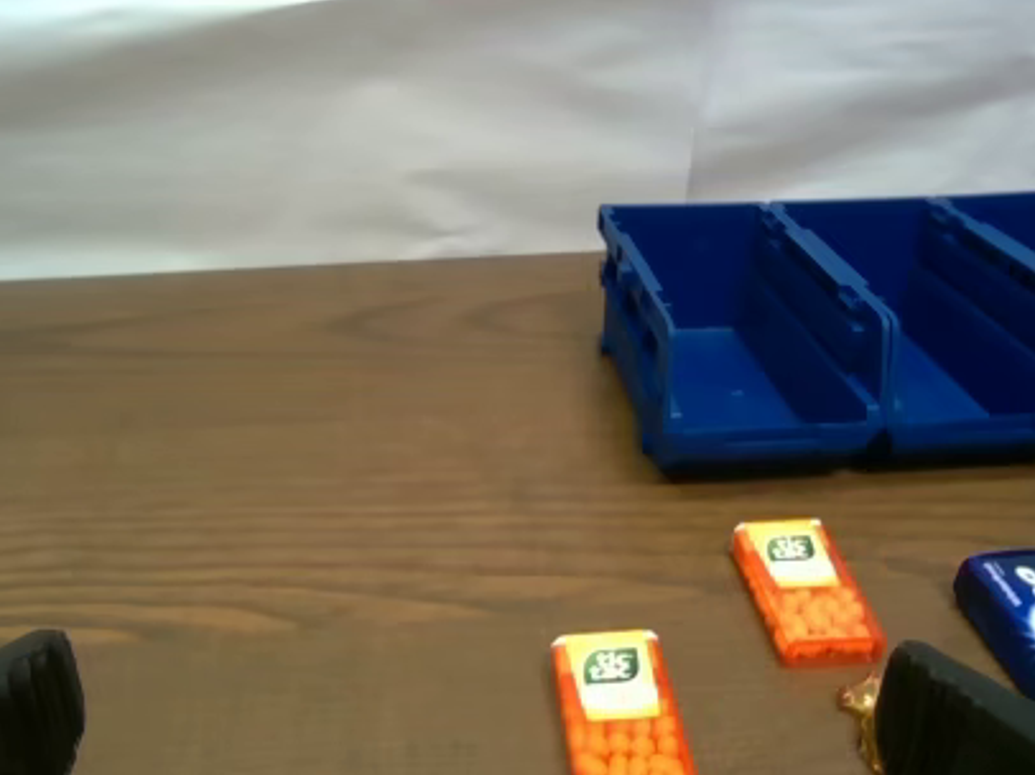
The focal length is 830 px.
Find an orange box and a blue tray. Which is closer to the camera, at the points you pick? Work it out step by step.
Orange box: pixel (623, 730), depth ~ 27.1 cm
Blue tray: pixel (832, 330), depth ~ 38.9 cm
Comparison: 27.1 < 38.9
Closer to the camera: orange box
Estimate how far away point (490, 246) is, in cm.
61.9
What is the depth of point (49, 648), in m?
0.094
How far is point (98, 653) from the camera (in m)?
0.311
